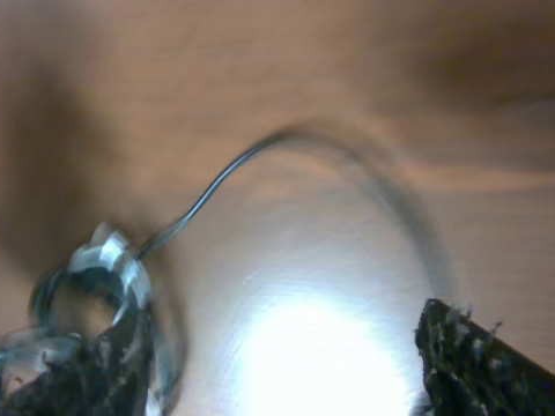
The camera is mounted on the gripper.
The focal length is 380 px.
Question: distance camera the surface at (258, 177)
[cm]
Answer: That's 23.8 cm.

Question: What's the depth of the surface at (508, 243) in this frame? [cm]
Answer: Estimated at 19.3 cm.

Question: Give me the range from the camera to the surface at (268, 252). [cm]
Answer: Estimated at 23.8 cm.

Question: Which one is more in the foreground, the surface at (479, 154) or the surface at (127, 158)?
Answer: The surface at (479, 154), by the look of it.

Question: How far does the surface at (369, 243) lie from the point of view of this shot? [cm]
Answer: I'd estimate 21.7 cm.

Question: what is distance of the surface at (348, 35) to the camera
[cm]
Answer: Close to 21.5 cm.

